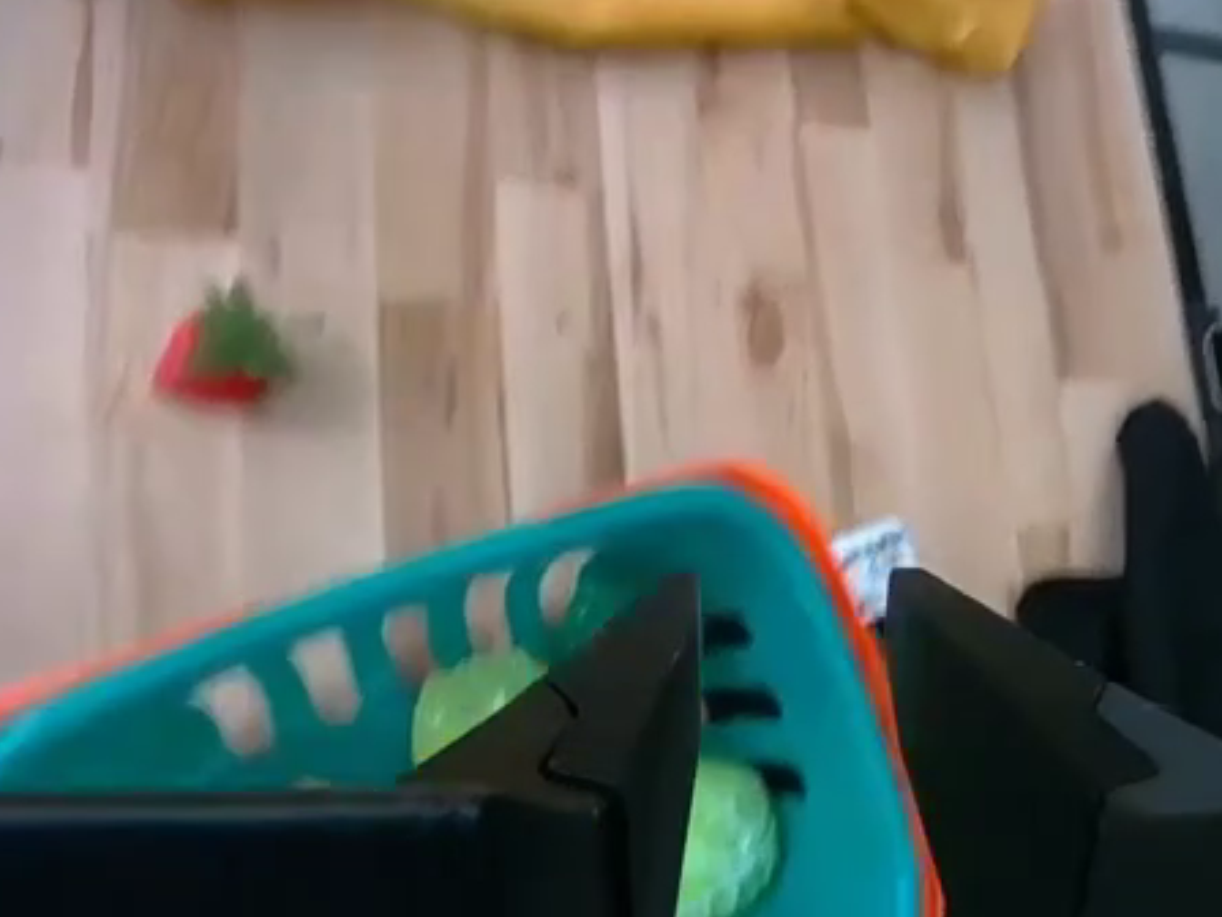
Q1. The strawberry at (222, 361) width (centimeters)?
A1. roughly 4 cm

